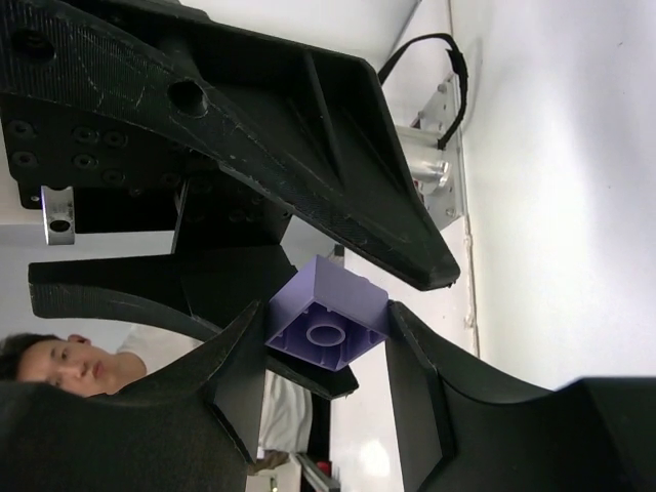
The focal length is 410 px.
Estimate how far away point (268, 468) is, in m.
1.118
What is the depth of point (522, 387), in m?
0.069
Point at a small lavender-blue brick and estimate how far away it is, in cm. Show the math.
Position in the image: (326, 318)
Edge pixels: (278, 292), (378, 343)
Size in the image = √((378 − 278)² + (343 − 292)²) = 112 px
Actual size ≈ 3.8 cm
Distance from the camera = focal length × actual size / size in the image = 410 × 3.8 / 112 = 13.9 cm
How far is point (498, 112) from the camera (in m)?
0.425
